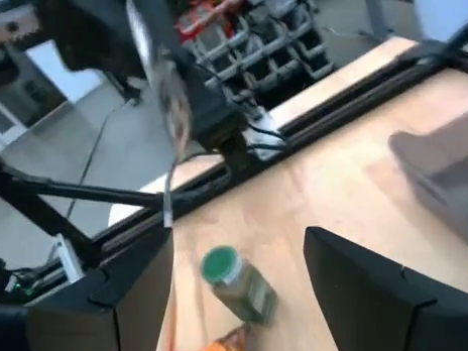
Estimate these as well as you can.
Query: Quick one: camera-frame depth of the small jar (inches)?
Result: 13.3 inches.
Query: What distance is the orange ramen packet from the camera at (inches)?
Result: 14.8 inches.
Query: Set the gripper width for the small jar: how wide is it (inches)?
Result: 2.0 inches.
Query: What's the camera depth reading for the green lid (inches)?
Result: 13.4 inches.
